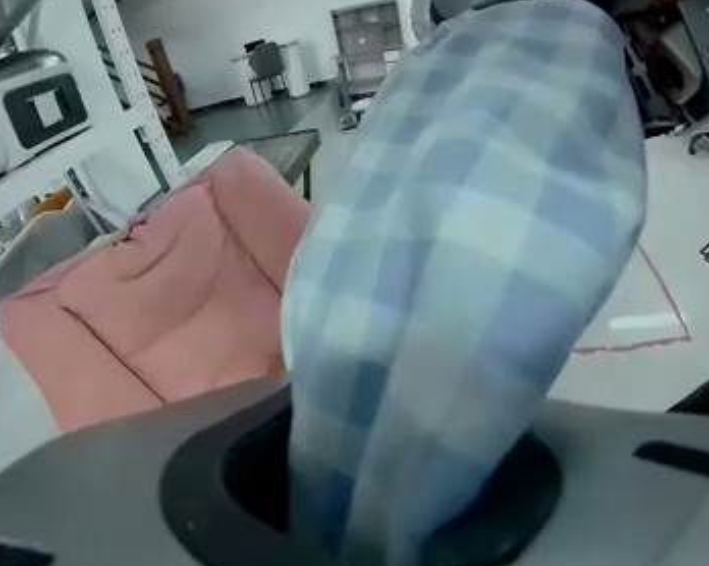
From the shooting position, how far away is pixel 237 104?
12.475ft

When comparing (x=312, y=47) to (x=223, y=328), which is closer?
(x=223, y=328)

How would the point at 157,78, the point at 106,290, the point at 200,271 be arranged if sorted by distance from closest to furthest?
the point at 106,290 → the point at 200,271 → the point at 157,78

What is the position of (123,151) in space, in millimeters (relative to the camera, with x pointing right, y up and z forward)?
(-904, 464, 940)

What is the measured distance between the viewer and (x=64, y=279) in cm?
44.2

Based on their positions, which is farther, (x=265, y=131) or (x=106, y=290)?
(x=265, y=131)

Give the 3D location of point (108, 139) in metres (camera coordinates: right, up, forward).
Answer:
(-0.556, 0.292, 0.523)

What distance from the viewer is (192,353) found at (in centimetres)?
59.8

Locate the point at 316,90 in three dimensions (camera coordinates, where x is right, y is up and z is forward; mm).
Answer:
(-517, 2607, 3626)

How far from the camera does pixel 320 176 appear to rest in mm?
2251

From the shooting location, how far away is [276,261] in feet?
2.171

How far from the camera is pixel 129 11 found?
2.752m

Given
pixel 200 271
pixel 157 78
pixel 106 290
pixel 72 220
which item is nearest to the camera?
pixel 106 290

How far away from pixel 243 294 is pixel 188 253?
149 millimetres

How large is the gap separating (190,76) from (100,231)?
13.575ft

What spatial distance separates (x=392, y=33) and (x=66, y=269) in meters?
4.198

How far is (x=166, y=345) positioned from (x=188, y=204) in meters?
0.288

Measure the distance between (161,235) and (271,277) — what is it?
249 millimetres

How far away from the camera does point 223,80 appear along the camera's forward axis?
3636mm

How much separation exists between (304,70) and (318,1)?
93.7 cm

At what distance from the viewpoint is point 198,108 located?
3.986 metres

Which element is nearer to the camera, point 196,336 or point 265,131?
point 196,336

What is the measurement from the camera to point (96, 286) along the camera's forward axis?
469 mm
